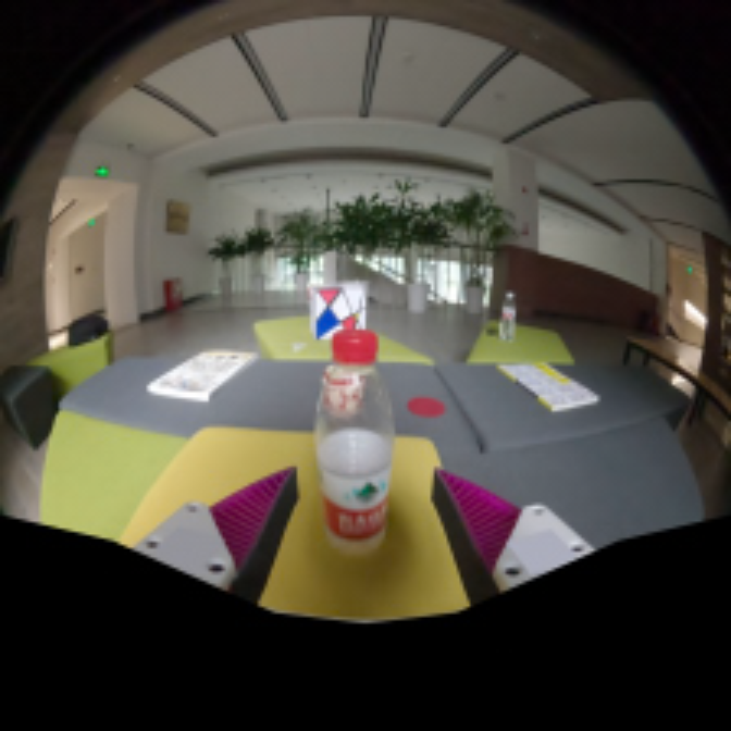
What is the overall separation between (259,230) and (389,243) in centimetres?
340.0

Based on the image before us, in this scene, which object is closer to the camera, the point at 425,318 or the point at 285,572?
the point at 285,572

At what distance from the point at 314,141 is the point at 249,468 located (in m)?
5.413

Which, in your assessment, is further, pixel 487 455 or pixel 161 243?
pixel 161 243

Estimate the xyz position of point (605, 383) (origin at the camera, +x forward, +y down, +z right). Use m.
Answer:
(0.784, 0.072, 0.905)

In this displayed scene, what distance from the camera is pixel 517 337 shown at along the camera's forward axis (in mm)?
1340

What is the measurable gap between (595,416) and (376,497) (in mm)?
716

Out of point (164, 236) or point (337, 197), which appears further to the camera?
point (337, 197)

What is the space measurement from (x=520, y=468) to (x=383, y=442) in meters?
0.365

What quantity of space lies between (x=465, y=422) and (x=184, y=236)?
20.164 feet

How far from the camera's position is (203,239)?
5.206 m

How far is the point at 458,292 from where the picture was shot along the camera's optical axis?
17.311ft

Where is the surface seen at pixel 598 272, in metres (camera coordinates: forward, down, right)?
(4.084, -1.883, 4.768)

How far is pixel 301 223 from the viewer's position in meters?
5.609

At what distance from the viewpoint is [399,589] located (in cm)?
21.6

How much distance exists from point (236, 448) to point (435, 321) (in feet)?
11.158

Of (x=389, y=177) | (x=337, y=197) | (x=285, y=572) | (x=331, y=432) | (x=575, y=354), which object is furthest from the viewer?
(x=337, y=197)

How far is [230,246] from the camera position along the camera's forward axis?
17.927 feet

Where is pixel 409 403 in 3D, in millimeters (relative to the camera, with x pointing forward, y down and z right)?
(667, 91, 103)

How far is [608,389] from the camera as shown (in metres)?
0.728

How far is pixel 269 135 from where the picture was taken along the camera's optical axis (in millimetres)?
3326

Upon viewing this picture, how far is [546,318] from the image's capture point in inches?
176.80

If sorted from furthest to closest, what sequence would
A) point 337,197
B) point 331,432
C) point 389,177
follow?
point 337,197 > point 389,177 > point 331,432
